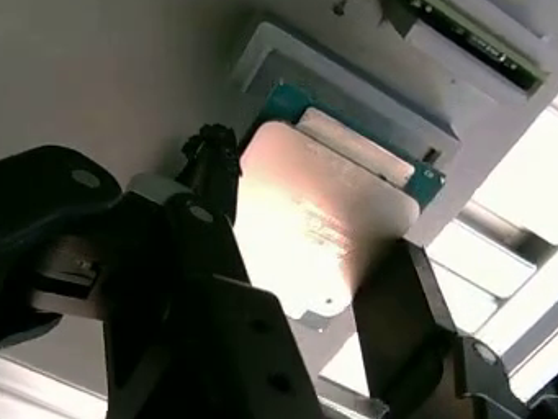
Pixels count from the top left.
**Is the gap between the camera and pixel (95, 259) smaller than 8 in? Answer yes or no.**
yes

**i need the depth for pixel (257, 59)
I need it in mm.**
151 mm

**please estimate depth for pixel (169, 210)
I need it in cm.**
11.2 cm

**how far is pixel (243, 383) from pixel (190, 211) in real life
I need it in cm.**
4.5 cm

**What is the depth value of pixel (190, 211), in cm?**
11.5 cm

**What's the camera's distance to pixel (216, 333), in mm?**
84 mm

